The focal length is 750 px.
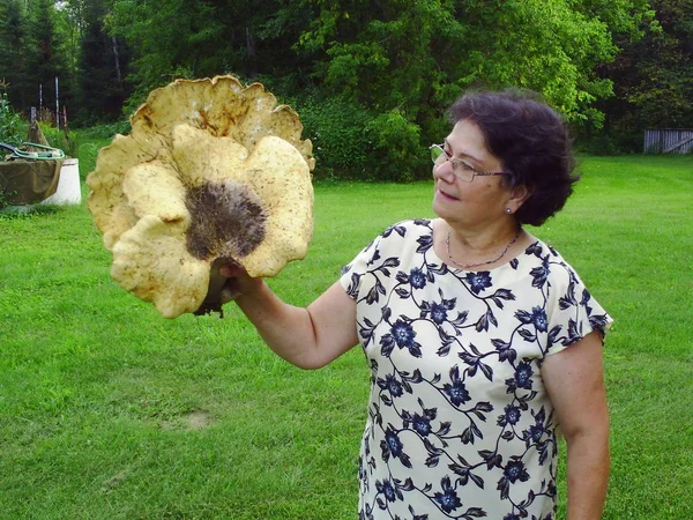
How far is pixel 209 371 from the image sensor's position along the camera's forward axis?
447cm

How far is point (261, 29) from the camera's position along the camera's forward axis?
869 inches

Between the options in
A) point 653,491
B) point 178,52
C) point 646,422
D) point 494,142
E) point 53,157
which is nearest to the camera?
point 494,142

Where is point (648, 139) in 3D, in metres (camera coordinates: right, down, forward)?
(12.40, -4.96, 30.61)

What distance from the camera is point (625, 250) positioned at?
8.05 meters

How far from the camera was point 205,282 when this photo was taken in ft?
4.45

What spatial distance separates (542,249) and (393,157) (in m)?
16.1

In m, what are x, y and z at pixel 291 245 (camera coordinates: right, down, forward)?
(-0.10, -0.03, 1.37)

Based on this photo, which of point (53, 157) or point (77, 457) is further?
point (53, 157)

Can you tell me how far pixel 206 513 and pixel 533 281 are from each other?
2.05 meters

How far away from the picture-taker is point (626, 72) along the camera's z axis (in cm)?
3123

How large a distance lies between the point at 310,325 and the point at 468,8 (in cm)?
1736

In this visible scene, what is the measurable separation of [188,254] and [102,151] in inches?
10.2

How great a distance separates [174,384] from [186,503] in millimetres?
1222

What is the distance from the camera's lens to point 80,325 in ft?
17.3

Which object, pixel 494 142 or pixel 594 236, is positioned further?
pixel 594 236

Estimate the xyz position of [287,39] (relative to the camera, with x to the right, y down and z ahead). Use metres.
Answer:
(-1.78, -6.59, 22.31)

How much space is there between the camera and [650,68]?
29.8 metres

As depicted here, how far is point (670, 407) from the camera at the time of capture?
4.09 metres

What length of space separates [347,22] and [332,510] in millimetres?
17524

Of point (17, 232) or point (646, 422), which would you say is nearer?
point (646, 422)

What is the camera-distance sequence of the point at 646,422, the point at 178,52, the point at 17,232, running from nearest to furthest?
the point at 646,422 → the point at 17,232 → the point at 178,52

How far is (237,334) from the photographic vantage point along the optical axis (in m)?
5.07
